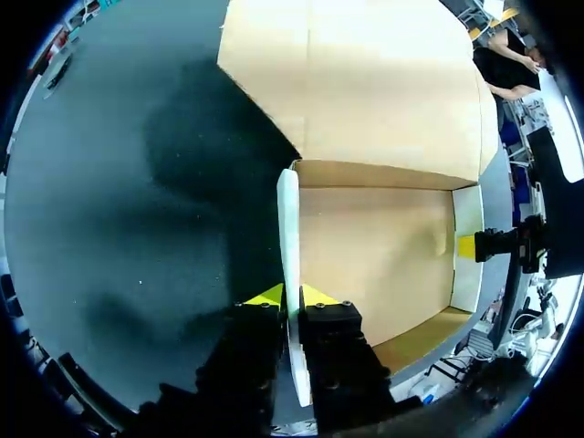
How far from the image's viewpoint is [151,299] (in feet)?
0.299

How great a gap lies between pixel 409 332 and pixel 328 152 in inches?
6.95

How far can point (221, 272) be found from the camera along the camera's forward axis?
104mm

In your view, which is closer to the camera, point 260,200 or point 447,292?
point 260,200

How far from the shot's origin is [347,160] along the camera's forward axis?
8.0 centimetres

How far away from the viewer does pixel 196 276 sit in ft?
0.329

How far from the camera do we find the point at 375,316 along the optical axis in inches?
4.99

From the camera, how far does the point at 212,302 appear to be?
0.333ft

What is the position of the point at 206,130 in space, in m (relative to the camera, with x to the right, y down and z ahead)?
(-0.055, -0.053, 0.105)

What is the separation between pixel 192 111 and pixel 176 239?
0.083 meters

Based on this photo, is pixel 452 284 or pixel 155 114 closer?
pixel 155 114

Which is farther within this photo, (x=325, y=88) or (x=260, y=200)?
(x=260, y=200)

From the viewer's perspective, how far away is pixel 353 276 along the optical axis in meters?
0.123

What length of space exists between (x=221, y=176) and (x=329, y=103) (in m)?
0.072

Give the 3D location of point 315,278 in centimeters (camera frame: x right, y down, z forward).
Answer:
(1.4, 4.1, 11.6)

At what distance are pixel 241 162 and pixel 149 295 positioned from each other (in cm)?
10.6

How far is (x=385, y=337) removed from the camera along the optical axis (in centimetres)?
12.9
